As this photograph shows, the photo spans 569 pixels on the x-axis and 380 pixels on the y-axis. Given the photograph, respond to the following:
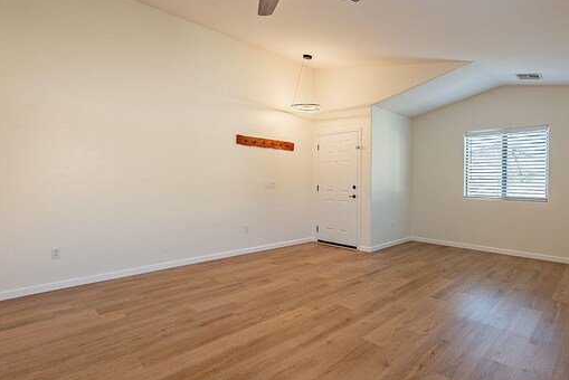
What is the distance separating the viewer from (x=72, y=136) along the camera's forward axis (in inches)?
145

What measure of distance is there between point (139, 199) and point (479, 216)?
227 inches

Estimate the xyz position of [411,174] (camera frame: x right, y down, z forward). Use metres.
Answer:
(2.81, -0.34, 6.67)

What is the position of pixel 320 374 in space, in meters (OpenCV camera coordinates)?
(0.24, 1.19, 2.04)

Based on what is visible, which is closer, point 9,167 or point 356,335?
point 356,335

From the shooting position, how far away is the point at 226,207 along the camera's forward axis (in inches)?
200

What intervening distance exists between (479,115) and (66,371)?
22.0ft

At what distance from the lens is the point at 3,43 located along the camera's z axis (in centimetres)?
328

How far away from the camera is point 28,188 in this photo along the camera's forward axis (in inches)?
136

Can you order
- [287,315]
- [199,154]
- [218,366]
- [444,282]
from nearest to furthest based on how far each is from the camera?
[218,366] < [287,315] < [444,282] < [199,154]

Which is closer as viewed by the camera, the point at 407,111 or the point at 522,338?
the point at 522,338

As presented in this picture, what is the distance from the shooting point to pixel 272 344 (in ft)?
7.97

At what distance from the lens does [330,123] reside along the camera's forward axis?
20.2ft

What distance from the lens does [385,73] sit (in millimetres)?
5072

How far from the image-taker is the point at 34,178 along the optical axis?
11.4 ft

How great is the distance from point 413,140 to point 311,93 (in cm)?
248

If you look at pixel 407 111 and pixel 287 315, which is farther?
pixel 407 111

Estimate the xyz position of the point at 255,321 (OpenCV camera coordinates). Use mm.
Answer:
(-248, 1163, 2824)

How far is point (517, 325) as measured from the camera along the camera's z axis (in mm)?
2691

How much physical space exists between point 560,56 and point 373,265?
3.51m

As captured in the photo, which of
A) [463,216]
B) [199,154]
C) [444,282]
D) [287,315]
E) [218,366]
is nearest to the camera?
[218,366]

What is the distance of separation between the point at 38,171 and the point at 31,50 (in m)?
1.28

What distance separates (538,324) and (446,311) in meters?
0.75
